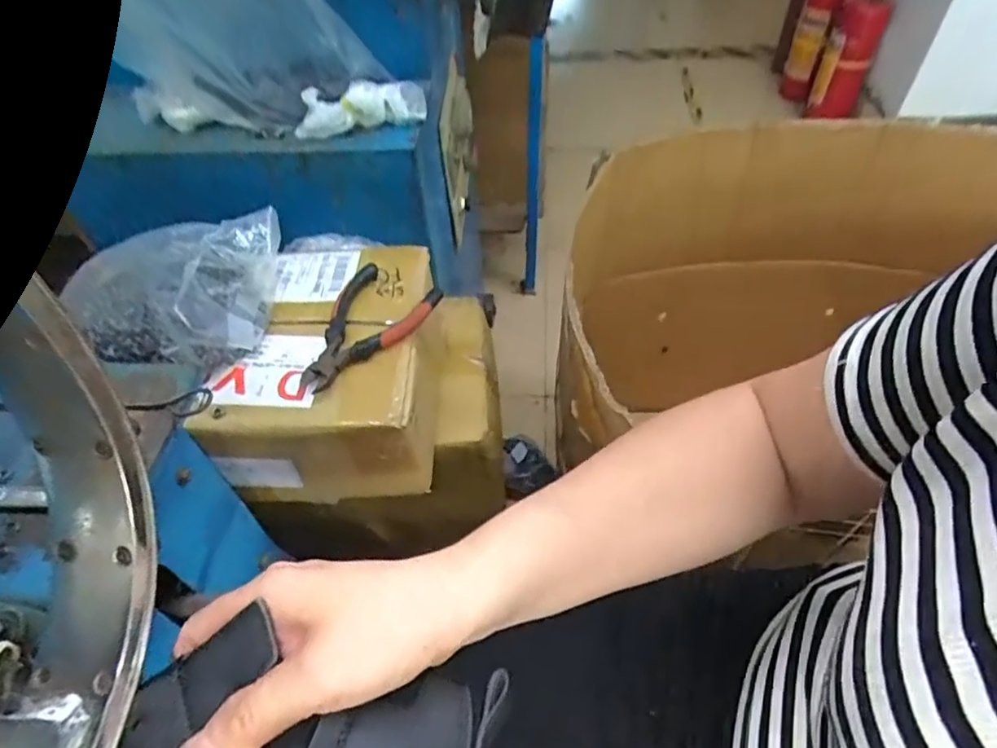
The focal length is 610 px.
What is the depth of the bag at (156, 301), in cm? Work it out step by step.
Opposite edges: (61, 292), (274, 290)
Actual size ~ 19.2 cm
Apparent size = sqrt((274 - 61)**2 + (292 - 290)**2) = 213 px
Distance from the camera = focal length * actual size / apparent size = 610 * 19.2 / 213 = 55.0 cm
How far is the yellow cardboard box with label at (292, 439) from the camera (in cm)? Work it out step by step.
Opposite edges: (183, 424), (436, 424)
Actual size ~ 25.5 cm
Apparent size = 436 - 183 = 253 px
Distance from the camera = focal length * actual size / apparent size = 610 * 25.5 / 253 = 61.5 cm
